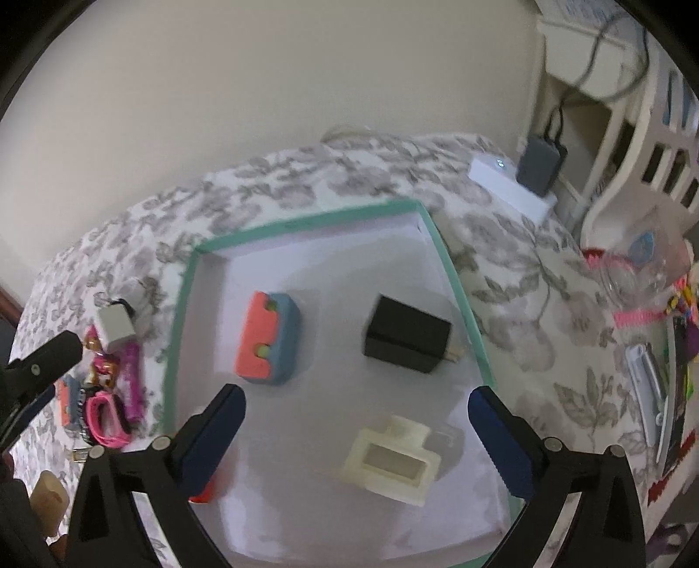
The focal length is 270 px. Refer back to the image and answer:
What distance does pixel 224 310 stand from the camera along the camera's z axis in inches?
8.90

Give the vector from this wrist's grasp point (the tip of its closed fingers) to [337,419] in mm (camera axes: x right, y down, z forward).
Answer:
(-13, 40, 45)

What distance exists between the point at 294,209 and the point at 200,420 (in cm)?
26.3

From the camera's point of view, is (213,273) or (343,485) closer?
(343,485)

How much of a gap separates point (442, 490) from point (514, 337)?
0.132 metres

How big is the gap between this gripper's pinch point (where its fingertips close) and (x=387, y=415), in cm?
6.1

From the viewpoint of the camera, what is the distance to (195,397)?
18.7cm

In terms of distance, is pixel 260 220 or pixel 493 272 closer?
pixel 493 272

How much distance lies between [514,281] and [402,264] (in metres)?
0.110

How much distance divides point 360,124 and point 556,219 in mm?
339

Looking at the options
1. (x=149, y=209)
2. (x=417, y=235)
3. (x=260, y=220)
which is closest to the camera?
(x=417, y=235)

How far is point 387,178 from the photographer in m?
0.306

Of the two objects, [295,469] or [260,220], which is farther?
[260,220]

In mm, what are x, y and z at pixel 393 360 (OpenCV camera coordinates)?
(26, 36, 180)

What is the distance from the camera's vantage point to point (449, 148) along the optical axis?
1.123 ft

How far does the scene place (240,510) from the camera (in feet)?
0.465

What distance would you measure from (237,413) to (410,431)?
11.6 cm

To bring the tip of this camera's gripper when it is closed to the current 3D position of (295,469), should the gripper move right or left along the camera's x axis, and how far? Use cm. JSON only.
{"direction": "left", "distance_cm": 4.2}

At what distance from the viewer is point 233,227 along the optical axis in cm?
28.6

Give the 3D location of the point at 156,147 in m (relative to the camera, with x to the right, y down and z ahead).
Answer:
(-0.368, -0.297, 0.329)

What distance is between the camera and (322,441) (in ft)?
0.548

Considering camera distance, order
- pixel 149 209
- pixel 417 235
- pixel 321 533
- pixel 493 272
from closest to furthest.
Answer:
pixel 321 533, pixel 493 272, pixel 417 235, pixel 149 209

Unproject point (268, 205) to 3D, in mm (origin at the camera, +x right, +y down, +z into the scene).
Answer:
(-105, -125, 299)

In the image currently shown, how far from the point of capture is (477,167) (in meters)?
0.281

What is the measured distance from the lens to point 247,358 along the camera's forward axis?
0.590 feet

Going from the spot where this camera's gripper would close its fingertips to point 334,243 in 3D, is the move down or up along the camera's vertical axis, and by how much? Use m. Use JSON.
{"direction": "up", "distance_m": 0.098}

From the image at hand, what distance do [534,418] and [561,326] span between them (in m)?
0.091
